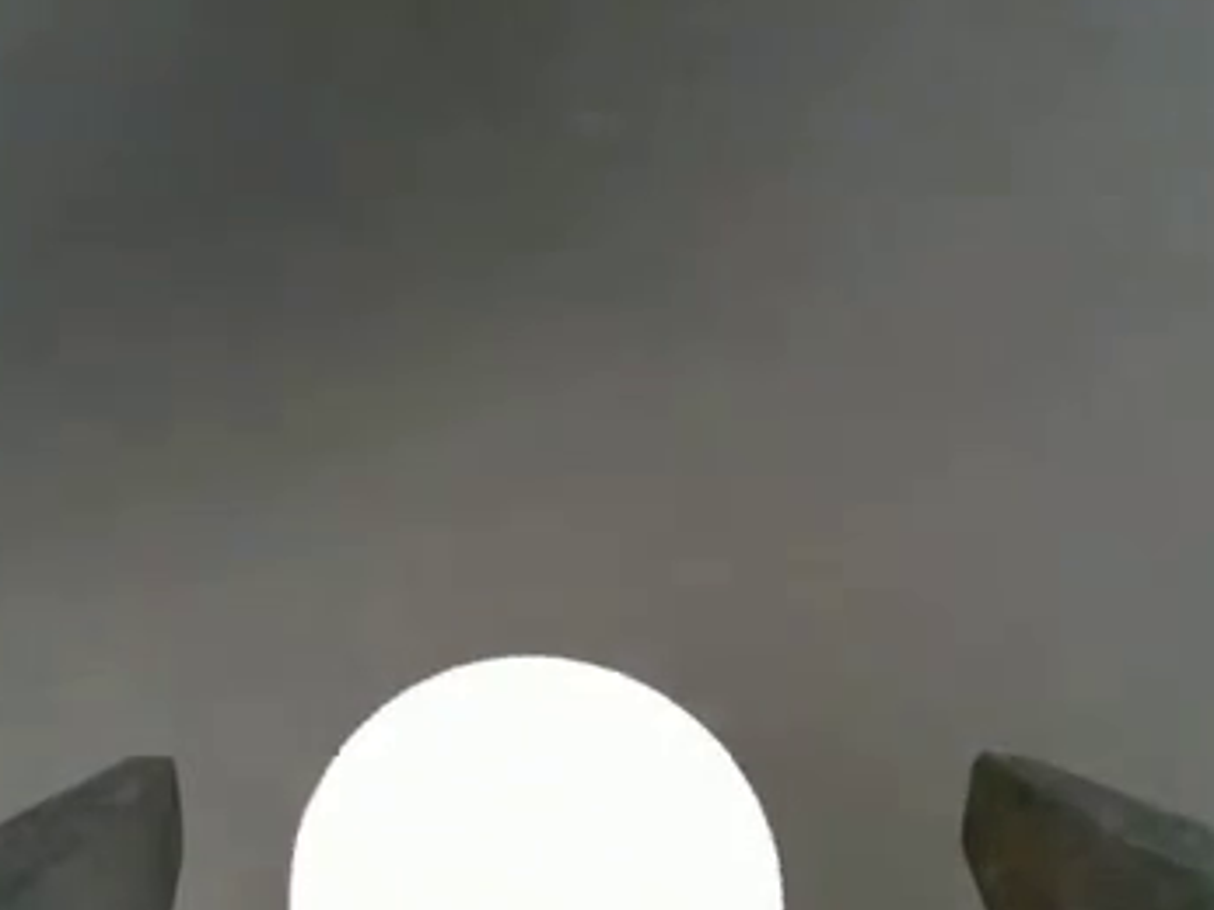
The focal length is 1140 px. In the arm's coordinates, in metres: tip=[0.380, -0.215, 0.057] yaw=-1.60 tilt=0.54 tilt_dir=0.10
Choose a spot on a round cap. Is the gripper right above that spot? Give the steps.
Round cap: pixel (537, 908)
Where the gripper would land: (565, 809)
Offset right in the picture ≈ -0.003 m
Offset up in the picture ≈ -0.009 m
Picture right, in the arm's axes = (cos(yaw), sin(yaw)) = (cos(-1.60), sin(-1.60)) = (-0.029, -1.000)
Picture up, in the arm's axes = (-sin(yaw), cos(yaw)) = (1.000, -0.029)
Move = offset right × picture right + offset up × picture up = -0.003 × (-0.029, -1.000) + (-0.009) × (1.000, -0.029) = (-0.009, 0.003) m
Goal = tip + move = (0.380, -0.215) + (-0.009, 0.003) = (0.371, -0.212) m
Length of the move = √((-0.009)² + 0.003²) = 0.009 m
Lined up (within 0.02 m)? 0.009 < 0.02, so yes
